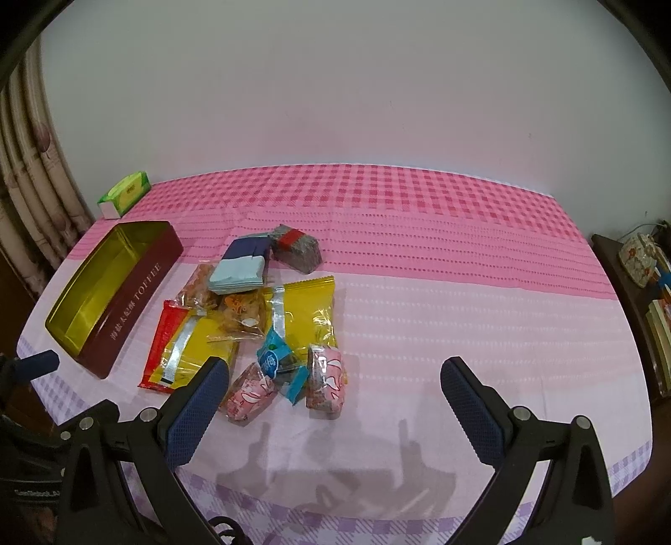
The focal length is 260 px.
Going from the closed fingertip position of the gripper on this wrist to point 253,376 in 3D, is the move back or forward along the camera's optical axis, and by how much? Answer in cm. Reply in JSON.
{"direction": "forward", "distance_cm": 5.3}

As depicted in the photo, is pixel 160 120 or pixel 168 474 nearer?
pixel 168 474

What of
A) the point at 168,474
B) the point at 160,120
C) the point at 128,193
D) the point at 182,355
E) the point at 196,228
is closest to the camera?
the point at 168,474

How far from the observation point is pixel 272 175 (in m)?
0.471

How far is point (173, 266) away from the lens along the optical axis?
32.0cm

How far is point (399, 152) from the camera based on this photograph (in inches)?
17.53

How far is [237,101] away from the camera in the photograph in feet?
1.308

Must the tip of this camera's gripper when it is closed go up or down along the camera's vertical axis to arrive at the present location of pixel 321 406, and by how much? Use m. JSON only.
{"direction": "down", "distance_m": 0.048}

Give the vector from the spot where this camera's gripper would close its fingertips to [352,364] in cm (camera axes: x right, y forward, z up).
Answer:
(1.5, 8.9, -3.3)

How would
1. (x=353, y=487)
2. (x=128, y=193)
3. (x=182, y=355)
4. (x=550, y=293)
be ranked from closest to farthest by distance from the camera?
(x=353, y=487) → (x=182, y=355) → (x=550, y=293) → (x=128, y=193)

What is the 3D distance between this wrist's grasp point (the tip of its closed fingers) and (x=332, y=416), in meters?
0.091

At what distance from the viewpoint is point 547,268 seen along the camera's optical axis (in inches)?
10.77

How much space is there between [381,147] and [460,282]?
321 millimetres

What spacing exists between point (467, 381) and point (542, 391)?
7.71 inches

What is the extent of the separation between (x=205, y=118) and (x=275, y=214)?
32.2 cm

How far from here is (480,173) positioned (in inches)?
17.12

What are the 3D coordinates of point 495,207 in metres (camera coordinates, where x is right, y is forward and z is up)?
(0.278, 0.368, 0.134)

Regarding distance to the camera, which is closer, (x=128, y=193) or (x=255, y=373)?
(x=255, y=373)

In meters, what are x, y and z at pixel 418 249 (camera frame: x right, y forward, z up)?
(0.104, 0.307, 0.044)

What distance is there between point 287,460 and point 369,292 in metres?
0.180

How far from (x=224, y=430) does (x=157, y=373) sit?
0.257ft

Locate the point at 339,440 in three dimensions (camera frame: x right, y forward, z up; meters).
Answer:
(0.004, 0.174, -0.120)

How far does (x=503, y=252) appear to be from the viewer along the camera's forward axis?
0.297 meters

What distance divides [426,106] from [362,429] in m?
0.496

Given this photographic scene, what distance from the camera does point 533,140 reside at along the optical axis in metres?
0.342

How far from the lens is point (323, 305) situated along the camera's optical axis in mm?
233

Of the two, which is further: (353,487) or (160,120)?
(160,120)
